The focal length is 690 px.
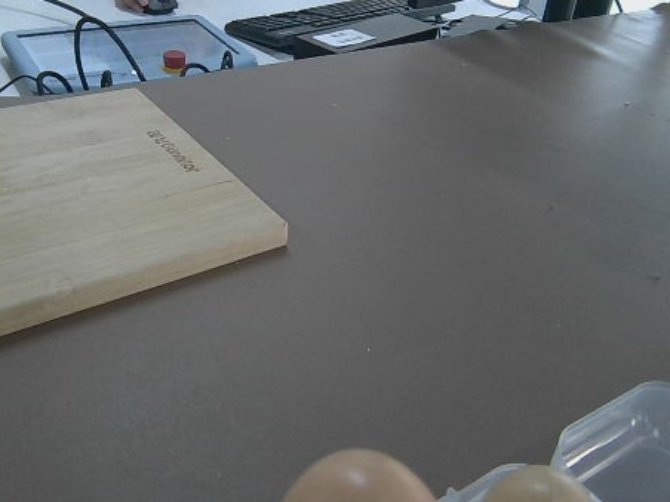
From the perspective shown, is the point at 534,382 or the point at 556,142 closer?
the point at 534,382

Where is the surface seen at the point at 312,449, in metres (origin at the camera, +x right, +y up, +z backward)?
(-0.010, -0.089, -0.314)

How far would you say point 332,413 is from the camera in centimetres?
33.3

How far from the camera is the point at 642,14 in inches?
43.33

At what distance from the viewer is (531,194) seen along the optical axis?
0.54 metres

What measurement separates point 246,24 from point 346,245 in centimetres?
72.9

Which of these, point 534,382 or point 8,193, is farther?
point 8,193

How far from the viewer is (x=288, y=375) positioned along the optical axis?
351 millimetres

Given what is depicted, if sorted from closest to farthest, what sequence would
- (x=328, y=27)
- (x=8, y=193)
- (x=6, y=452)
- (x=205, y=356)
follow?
(x=6, y=452), (x=205, y=356), (x=8, y=193), (x=328, y=27)

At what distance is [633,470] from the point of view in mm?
323

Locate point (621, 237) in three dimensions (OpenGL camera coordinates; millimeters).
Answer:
(206, 10, -502)

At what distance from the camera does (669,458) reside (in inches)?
13.07

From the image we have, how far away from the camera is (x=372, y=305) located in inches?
15.95

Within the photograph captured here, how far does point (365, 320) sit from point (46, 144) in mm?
268

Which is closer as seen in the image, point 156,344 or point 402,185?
point 156,344

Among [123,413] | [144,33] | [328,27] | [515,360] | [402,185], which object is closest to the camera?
[123,413]

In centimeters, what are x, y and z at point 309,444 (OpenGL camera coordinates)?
(-1.2, -8.8, -31.6)

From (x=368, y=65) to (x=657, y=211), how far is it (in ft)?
1.14

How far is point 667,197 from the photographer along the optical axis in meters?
0.56

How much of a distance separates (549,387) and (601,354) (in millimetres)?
47

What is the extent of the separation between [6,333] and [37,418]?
62 mm

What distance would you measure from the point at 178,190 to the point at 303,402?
186 millimetres

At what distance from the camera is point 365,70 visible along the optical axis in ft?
2.42
